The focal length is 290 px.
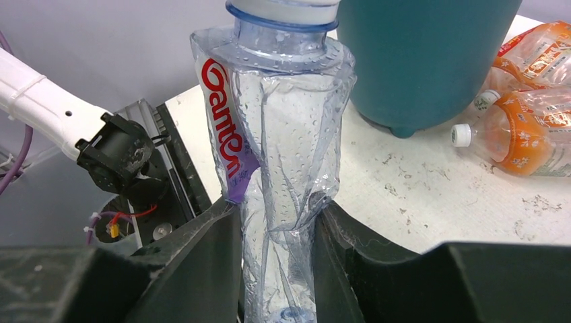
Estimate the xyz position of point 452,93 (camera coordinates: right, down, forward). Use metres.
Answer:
(0.218, -0.087, 0.375)

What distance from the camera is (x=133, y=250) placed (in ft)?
1.401

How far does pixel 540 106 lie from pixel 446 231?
193mm

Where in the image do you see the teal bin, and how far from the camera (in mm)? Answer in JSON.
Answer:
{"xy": [417, 54], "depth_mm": 327}

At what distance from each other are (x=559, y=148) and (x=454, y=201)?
12.2 centimetres

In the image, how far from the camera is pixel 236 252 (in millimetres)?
116

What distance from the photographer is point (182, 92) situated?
70.5cm

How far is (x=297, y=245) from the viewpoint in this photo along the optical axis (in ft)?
0.382

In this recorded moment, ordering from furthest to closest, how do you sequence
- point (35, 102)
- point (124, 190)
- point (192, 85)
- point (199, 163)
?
1. point (192, 85)
2. point (199, 163)
3. point (124, 190)
4. point (35, 102)

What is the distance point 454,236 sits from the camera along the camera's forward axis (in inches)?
13.61

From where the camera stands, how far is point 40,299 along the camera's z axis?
1.16 inches

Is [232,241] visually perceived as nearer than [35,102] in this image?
Yes

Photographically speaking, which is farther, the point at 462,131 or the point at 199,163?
the point at 199,163

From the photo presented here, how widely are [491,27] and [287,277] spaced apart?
1.136 feet

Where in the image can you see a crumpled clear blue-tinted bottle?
(283, 149)

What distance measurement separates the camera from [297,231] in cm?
11.5

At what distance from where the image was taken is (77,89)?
1.926 feet

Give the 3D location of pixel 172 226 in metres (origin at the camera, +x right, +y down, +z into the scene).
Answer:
(-0.165, 0.097, 0.432)

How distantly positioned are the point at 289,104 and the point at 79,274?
0.078m
